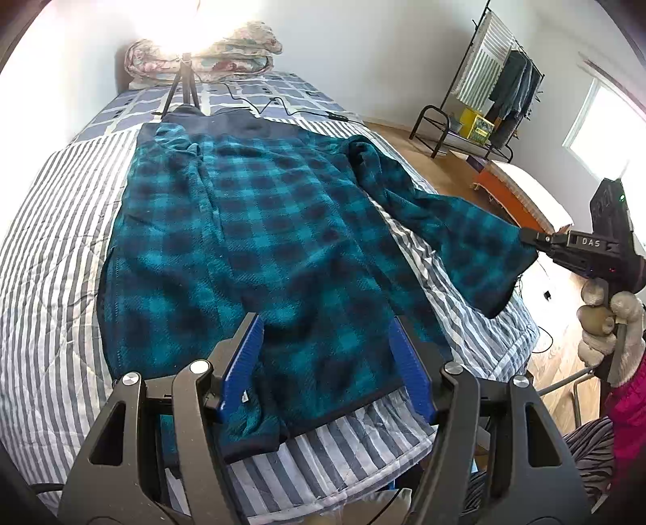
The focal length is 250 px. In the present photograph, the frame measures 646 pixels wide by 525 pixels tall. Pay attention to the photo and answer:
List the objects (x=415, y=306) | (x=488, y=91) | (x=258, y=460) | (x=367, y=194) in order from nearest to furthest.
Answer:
(x=258, y=460) → (x=415, y=306) → (x=367, y=194) → (x=488, y=91)

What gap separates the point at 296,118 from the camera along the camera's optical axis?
2.287 ft

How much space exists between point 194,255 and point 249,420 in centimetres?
18.4

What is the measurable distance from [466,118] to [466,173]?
81.3cm

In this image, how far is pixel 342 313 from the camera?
0.27 m

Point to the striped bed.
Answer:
[49,291]

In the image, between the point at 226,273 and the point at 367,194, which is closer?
the point at 226,273

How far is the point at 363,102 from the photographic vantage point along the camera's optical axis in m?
1.88

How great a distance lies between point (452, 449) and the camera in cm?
4.3

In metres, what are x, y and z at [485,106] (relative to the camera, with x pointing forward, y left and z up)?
(1.966, -1.808, 1.701)

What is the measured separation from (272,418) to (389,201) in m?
0.39

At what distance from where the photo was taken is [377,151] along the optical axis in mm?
492

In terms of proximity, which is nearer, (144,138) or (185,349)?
(185,349)

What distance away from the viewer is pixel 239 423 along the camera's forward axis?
0.537 ft

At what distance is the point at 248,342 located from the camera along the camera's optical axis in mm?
97

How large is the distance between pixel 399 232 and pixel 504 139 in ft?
10.45

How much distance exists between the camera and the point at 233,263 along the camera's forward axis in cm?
27.7

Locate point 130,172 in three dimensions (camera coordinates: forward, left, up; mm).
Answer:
(306, 321, 142)
